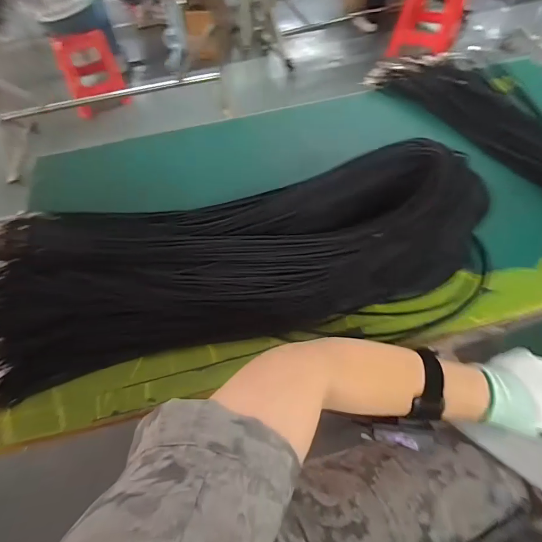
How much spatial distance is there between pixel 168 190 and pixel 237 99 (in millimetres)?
1535

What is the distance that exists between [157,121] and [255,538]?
2177 mm

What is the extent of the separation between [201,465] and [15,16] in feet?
6.454

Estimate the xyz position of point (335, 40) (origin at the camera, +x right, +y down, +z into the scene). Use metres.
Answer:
(0.418, -1.550, 2.274)

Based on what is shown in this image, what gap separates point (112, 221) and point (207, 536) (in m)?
0.446

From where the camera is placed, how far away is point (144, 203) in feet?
2.660

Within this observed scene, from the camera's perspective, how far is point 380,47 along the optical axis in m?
2.340

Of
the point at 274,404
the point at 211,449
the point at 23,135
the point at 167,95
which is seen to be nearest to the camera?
the point at 211,449

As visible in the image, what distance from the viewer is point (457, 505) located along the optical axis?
419 millimetres

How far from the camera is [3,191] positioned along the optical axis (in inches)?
70.34

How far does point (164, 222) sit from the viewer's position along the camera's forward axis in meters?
0.542

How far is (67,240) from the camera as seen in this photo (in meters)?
0.478

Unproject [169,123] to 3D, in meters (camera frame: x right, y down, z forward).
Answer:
(-0.620, -0.896, 2.008)

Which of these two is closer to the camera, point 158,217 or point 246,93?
point 158,217

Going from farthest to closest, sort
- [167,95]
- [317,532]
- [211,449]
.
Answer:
[167,95] → [317,532] → [211,449]

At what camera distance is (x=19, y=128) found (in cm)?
167.6

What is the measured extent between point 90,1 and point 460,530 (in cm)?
235.5

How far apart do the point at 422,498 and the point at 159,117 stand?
212.4 cm

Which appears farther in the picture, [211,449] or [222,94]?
[222,94]

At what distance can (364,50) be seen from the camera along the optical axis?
2351 mm

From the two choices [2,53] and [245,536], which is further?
[2,53]

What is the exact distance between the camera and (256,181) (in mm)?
963

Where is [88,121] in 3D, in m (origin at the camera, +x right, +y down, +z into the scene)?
(-1.041, -0.847, 1.851)
